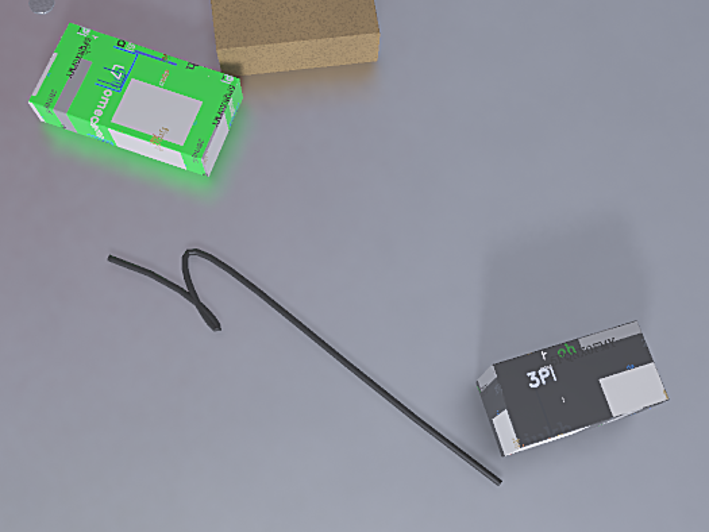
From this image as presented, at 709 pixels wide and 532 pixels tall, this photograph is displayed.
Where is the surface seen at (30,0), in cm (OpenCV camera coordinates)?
(-30.4, -24.9, 81.8)

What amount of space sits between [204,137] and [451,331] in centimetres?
27.1

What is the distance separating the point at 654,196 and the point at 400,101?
0.250 metres

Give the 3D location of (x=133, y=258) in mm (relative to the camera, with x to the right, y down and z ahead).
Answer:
(-191, -6, 745)

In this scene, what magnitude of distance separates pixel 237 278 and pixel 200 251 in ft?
0.131

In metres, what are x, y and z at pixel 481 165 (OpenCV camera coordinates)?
(0.117, -0.092, 0.781)

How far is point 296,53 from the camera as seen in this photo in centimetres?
77.8

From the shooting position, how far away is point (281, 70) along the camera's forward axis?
2.635ft

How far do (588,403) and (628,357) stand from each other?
0.163ft

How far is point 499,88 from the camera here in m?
0.806

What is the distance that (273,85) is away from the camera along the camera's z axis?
0.800 m

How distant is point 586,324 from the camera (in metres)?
0.737

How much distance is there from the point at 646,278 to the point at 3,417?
1.833 ft

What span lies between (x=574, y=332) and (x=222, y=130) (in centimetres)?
35.8

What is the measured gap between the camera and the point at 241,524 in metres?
0.679

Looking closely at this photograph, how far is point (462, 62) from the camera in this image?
0.813m

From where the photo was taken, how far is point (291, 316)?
28.60 inches

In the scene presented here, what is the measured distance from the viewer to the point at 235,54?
2.516ft
